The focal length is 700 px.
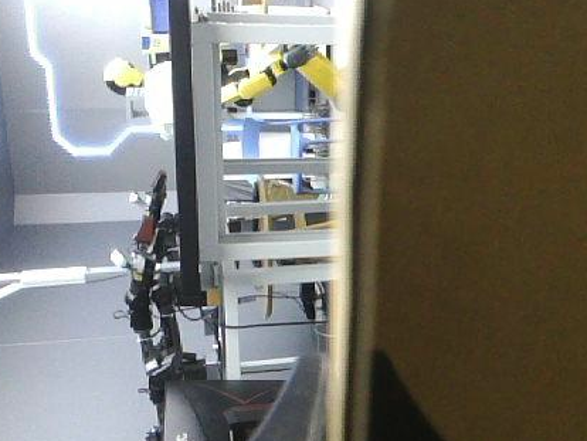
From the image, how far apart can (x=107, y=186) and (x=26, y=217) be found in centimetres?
67.5

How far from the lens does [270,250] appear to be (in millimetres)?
2026

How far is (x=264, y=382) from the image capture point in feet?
6.828

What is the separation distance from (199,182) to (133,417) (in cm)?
248.7

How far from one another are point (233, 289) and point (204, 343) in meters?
0.406

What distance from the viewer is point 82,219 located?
5973 mm

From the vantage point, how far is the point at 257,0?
3.182 meters

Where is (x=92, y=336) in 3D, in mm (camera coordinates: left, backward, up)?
(1263, -4542, -737)

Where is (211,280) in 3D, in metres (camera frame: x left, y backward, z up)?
(0.235, -2.052, -0.173)

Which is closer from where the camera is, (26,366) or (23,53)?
(26,366)

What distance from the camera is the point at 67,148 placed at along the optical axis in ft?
19.007

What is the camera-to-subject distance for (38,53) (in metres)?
5.499

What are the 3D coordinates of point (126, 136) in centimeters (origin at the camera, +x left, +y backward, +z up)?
(135.3, -582.8, 68.4)

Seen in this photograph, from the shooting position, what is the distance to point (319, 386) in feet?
0.337

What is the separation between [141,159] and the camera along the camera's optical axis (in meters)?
5.915

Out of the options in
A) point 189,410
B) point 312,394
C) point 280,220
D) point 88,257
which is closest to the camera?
point 312,394

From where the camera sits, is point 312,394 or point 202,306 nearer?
point 312,394

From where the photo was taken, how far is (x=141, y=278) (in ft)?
6.661

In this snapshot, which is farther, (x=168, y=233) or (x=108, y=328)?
(x=108, y=328)

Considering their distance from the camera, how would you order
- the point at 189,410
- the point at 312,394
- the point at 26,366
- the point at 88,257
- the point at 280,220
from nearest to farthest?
the point at 312,394, the point at 189,410, the point at 280,220, the point at 26,366, the point at 88,257

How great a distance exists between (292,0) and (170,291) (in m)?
3.019

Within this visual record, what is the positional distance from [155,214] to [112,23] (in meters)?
3.656

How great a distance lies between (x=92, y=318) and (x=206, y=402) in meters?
2.978
